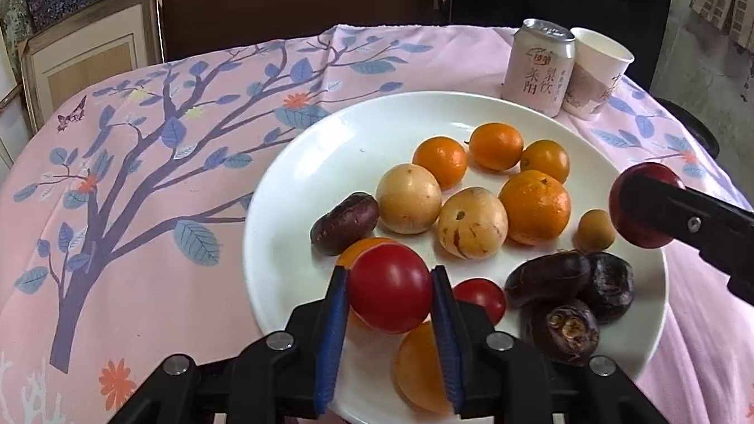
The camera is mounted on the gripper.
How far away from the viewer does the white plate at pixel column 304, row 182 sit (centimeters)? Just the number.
21.7
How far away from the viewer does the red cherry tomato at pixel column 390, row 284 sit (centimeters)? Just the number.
10.6
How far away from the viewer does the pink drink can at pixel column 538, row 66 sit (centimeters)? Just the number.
28.1
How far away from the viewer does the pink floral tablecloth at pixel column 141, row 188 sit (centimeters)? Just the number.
22.9
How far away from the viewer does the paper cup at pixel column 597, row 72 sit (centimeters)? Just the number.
27.9
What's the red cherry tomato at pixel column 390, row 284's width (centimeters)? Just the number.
2.7
